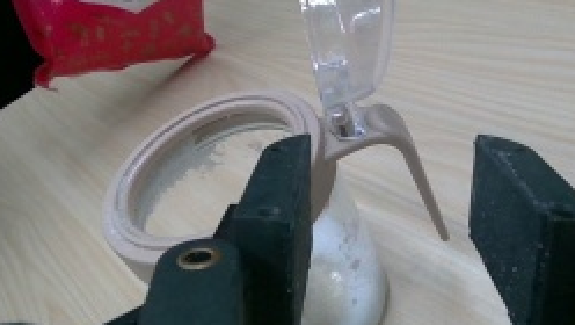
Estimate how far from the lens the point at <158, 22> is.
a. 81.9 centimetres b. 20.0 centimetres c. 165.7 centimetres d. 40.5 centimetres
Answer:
d. 40.5 centimetres
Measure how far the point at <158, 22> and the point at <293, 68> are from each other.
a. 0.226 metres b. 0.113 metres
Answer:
b. 0.113 metres
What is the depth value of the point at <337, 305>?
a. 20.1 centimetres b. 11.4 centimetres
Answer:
a. 20.1 centimetres
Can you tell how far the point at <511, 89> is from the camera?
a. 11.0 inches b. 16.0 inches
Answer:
a. 11.0 inches
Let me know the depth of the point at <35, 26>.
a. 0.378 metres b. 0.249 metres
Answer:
a. 0.378 metres
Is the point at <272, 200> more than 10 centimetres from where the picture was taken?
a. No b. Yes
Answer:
a. No
